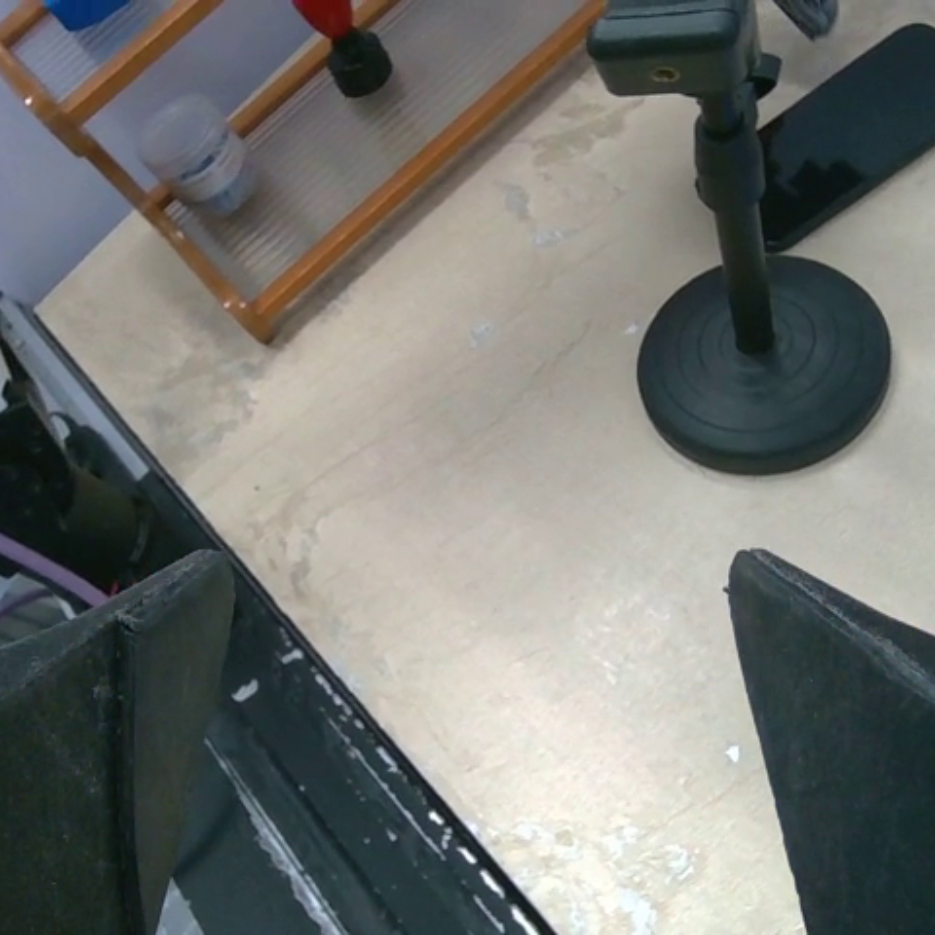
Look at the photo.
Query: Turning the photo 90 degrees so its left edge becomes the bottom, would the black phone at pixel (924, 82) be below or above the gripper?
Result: above
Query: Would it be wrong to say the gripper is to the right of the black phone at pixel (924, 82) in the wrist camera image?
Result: yes
